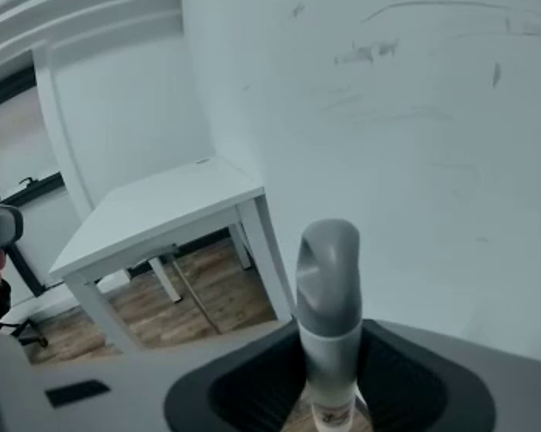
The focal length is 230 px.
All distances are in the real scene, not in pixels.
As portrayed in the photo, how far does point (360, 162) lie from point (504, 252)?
0.542ft

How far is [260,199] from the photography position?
2.214 feet

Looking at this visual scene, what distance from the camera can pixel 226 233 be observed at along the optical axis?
2.083 metres

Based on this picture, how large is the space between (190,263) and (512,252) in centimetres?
197.5

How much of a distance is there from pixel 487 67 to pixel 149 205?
0.839 m

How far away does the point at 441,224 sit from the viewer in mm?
163

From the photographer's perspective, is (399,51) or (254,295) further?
(254,295)

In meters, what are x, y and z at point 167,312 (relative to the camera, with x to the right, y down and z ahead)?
(-0.660, 0.597, 1.433)

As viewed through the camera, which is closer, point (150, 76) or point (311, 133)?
point (311, 133)

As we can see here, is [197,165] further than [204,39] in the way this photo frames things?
Yes

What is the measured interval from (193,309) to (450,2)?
5.275 feet

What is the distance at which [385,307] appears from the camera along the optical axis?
0.960ft

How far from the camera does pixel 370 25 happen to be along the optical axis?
0.153 meters

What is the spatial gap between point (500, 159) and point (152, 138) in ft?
6.149

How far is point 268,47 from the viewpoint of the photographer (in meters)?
0.340

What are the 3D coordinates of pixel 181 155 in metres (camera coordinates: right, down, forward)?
(-0.665, -0.439, 1.718)

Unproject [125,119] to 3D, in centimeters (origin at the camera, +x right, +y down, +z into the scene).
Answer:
(-102.0, -63.7, 150.1)

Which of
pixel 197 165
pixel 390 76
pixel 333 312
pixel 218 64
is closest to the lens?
pixel 333 312

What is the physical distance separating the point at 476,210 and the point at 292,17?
312 mm

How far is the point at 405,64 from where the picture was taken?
140 millimetres

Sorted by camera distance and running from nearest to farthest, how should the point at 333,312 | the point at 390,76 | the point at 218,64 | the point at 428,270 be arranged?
the point at 333,312 → the point at 390,76 → the point at 428,270 → the point at 218,64

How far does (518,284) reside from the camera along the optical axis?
10.7cm

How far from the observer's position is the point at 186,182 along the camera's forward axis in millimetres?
887
